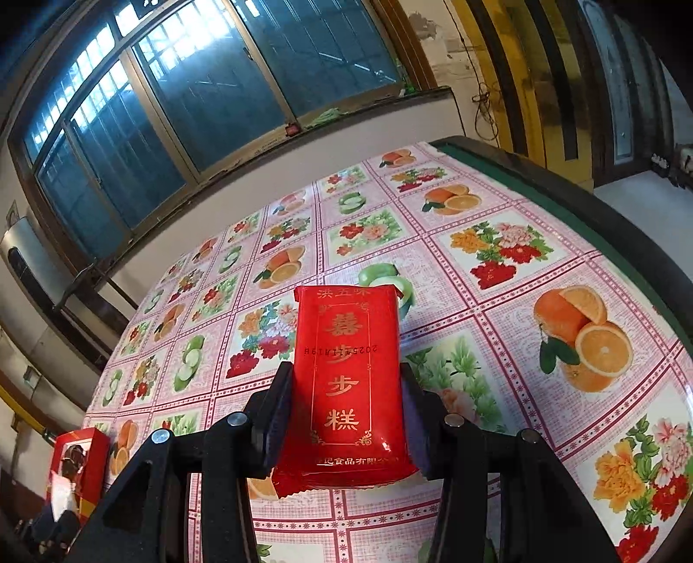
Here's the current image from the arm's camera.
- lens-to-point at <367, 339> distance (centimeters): 12
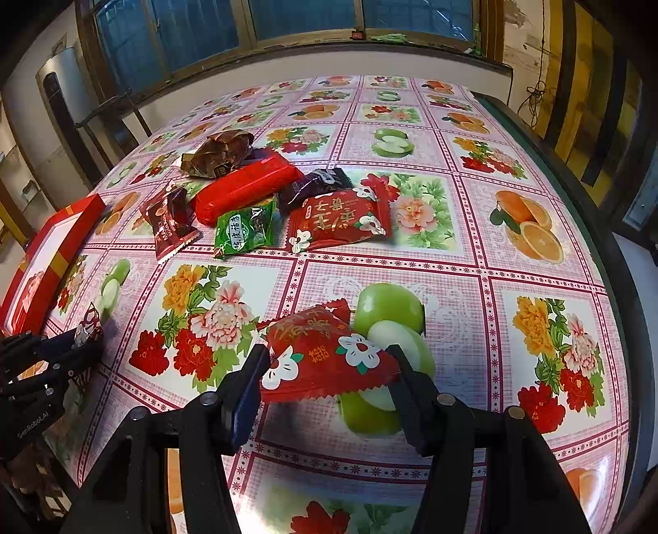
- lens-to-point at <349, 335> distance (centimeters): 11
